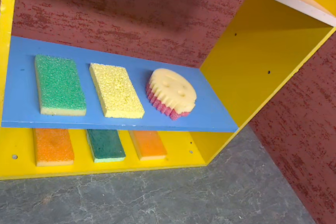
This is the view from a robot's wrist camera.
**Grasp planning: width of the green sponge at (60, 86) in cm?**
6.9

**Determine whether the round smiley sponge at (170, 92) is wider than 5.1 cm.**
Yes

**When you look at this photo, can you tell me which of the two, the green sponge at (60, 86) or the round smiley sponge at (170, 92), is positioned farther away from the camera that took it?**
round smiley sponge

